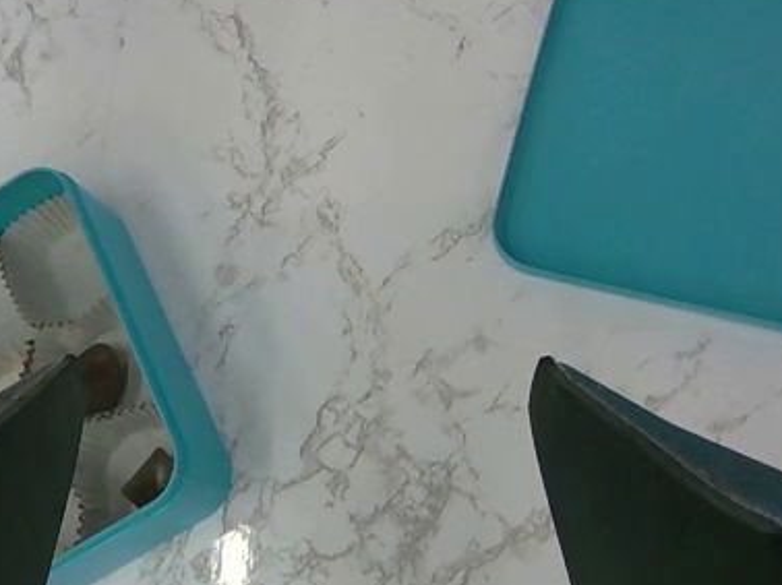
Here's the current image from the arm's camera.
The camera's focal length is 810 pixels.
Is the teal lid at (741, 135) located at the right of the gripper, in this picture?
Yes.
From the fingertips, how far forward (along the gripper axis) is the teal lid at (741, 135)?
Roughly 0.209 meters.
